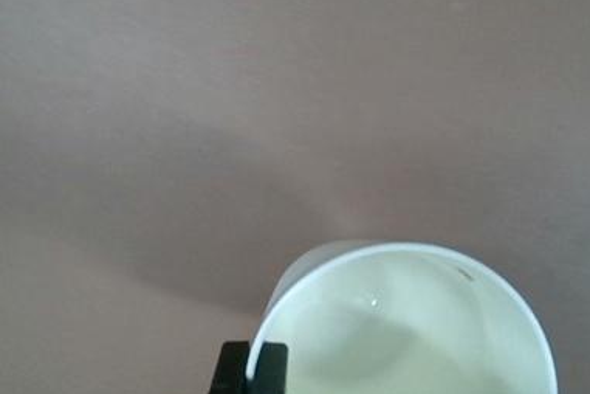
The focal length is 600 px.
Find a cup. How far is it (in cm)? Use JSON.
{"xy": [403, 334], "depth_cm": 21.7}
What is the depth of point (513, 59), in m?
0.262
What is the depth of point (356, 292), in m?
0.223
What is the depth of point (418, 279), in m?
0.216
